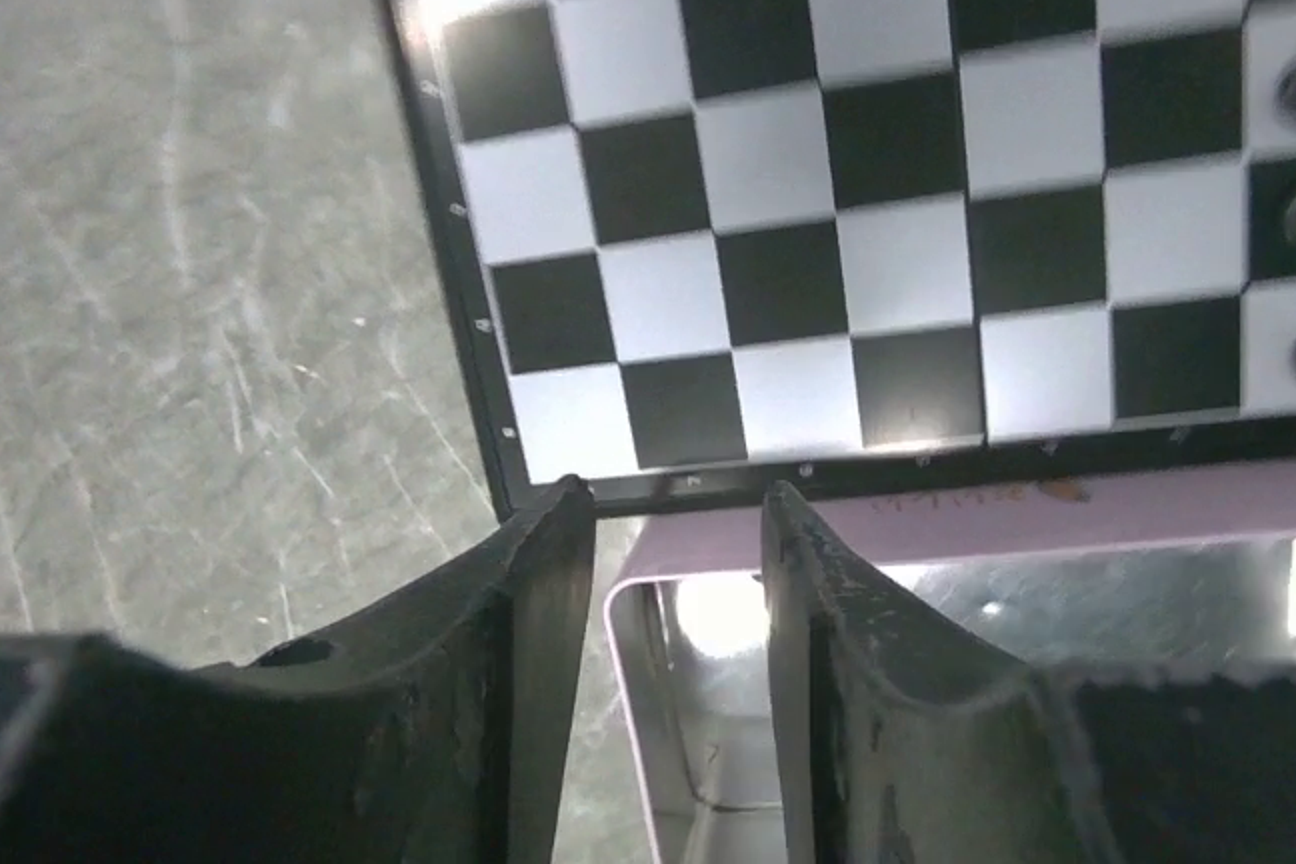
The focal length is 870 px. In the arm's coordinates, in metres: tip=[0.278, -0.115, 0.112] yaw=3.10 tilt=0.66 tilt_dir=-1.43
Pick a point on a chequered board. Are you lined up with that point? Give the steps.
Chequered board: pixel (881, 153)
Spot straight below the gripper: (736, 378)
Error right in the picture ≈ 0.035 m
Error up in the picture ≈ 0.059 m
Picture right, in the arm's axes = (cos(yaw), sin(yaw)) = (cos(3.10), sin(3.10)) = (-0.999, 0.042)
Picture up, in the arm's axes = (-sin(yaw), cos(yaw)) = (-0.042, -0.999)
Move = error right * picture right + error up * picture up = 0.035 * (-0.999, 0.042) + 0.059 * (-0.042, -0.999) = (-0.037, -0.057) m
Goal = tip + move = (0.278, -0.115) + (-0.037, -0.057) = (0.241, -0.172) m
Length of the move = sqrt((-0.037)^2 + (-0.057)^2) = 0.068 m
Lined up (within 0.02 m)? 0.068 >= 0.02, so no
